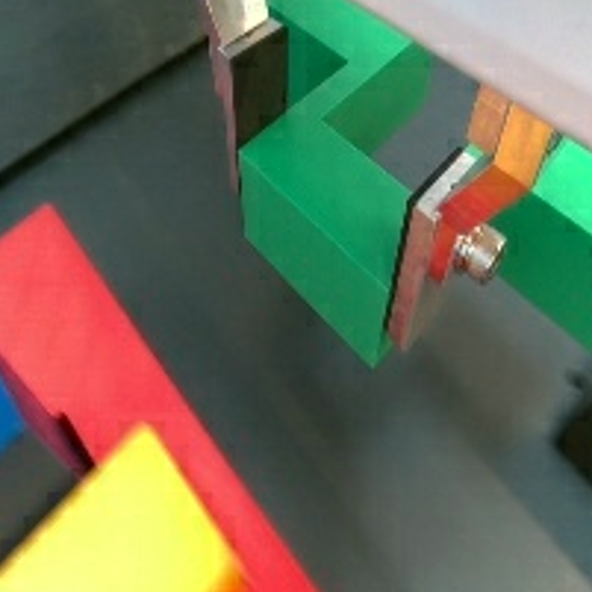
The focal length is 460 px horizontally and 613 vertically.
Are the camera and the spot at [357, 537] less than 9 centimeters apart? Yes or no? No.
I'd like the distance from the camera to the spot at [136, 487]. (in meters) Roughly 0.112 meters.
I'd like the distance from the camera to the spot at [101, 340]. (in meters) The depth is 0.160 meters.
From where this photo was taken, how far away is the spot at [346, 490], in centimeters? Approximately 19.4 centimeters.
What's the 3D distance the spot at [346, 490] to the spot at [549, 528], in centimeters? I get 8.7 centimeters.
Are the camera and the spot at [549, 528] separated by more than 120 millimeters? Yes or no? Yes.
